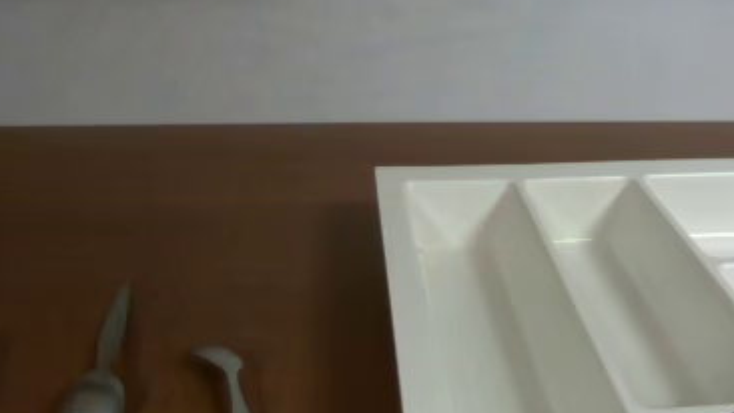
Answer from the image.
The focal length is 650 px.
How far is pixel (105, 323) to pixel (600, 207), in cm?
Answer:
31.7
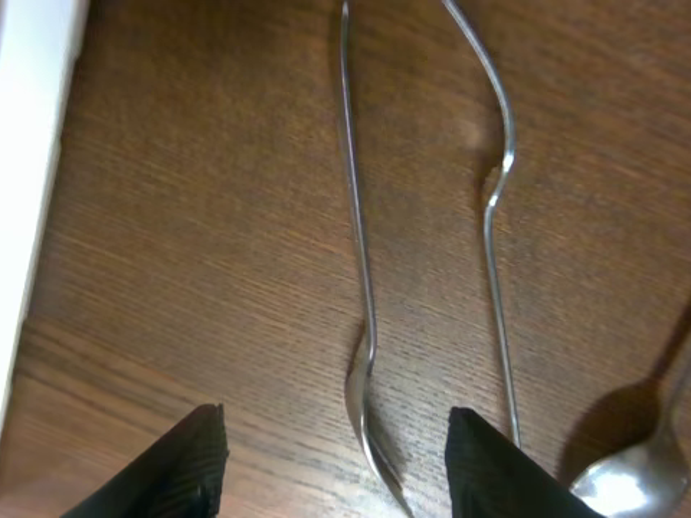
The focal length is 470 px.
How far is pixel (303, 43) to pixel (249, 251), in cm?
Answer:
7.5
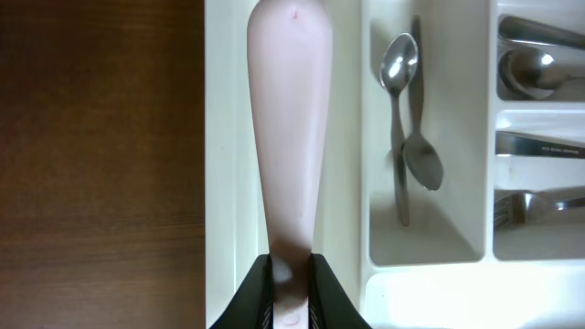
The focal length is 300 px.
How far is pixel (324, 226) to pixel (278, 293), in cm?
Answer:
14.5
